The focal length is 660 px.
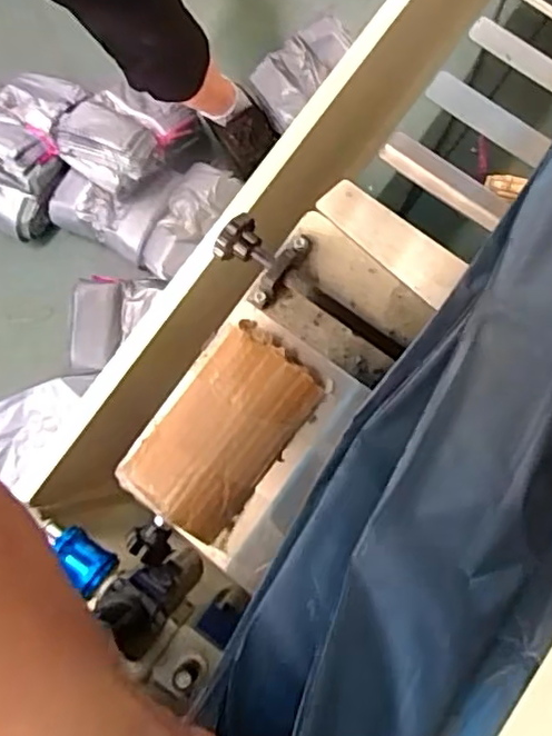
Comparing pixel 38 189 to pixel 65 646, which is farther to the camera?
pixel 38 189

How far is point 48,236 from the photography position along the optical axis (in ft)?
3.841

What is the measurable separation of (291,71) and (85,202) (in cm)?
39.3

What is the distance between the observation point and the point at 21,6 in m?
1.233

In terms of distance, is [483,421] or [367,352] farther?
[367,352]

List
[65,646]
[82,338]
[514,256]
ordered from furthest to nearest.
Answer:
[82,338] > [514,256] > [65,646]

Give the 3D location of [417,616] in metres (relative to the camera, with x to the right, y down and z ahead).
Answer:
(0.065, 0.107, 0.306)

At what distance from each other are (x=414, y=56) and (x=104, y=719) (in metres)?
0.904

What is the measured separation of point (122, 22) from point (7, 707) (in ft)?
2.119

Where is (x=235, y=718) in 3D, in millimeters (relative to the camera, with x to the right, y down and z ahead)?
(-14, 147, 318)

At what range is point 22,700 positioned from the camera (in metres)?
0.250

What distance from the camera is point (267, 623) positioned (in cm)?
33.0

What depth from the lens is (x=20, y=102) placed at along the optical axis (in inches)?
42.55

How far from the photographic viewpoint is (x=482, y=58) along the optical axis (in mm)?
1012

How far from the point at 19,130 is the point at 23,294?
10.39 inches

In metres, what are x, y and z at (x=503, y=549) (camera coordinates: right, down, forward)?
(0.107, 0.083, 0.311)

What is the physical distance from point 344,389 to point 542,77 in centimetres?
38.7

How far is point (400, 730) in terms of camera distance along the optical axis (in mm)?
302

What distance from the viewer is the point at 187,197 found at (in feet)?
3.338

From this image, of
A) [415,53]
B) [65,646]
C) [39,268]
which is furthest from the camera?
[39,268]

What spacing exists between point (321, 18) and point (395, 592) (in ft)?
3.280

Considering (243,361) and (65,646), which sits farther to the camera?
(243,361)

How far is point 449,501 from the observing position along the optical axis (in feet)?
0.999
